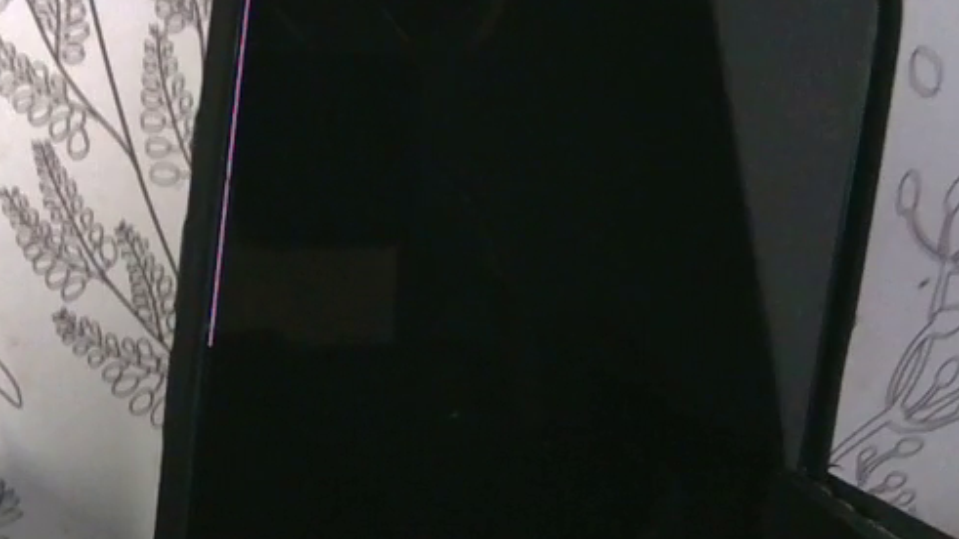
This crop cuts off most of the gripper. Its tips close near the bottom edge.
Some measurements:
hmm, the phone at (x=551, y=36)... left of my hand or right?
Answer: Right.
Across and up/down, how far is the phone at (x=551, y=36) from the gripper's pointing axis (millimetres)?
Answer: Right 20 mm / up 50 mm.
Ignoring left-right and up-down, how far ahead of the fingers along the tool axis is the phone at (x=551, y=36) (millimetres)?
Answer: Approx. 28 mm.
